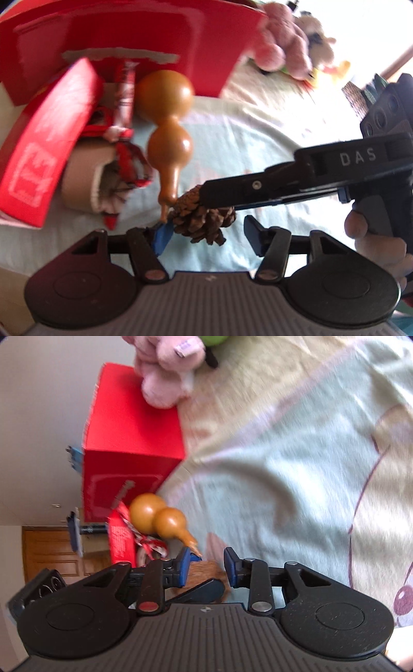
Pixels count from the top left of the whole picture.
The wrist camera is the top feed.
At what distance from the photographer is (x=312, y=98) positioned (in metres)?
0.328

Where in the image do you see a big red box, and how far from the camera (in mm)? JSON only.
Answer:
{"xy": [124, 36], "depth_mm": 126}

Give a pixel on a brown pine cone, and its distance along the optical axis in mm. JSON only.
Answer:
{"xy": [204, 222], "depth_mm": 136}

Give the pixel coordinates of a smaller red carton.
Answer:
(44, 145)

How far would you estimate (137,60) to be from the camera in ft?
0.516

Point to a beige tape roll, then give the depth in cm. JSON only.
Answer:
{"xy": [82, 180], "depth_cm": 12.2}

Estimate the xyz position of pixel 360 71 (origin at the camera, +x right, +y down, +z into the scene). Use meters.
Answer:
(0.940, -0.635, 0.822)

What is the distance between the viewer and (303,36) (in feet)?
0.748

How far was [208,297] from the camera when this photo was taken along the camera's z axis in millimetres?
50

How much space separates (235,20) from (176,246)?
211 mm

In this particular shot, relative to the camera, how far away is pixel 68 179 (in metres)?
0.119

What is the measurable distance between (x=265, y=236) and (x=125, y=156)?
0.121 metres

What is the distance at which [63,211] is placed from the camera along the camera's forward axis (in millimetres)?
133

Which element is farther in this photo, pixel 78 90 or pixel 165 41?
pixel 165 41

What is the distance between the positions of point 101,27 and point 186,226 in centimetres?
18.3

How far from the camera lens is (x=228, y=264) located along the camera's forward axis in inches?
6.53

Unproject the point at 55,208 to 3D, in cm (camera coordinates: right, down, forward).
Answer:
(-14.5, 3.4, 13.1)

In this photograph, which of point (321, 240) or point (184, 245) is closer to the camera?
point (321, 240)

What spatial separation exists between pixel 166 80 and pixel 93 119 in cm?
7.5

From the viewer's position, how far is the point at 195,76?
0.641 feet

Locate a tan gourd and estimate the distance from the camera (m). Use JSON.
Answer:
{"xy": [167, 121], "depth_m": 0.155}

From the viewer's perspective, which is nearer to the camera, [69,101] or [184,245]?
[69,101]
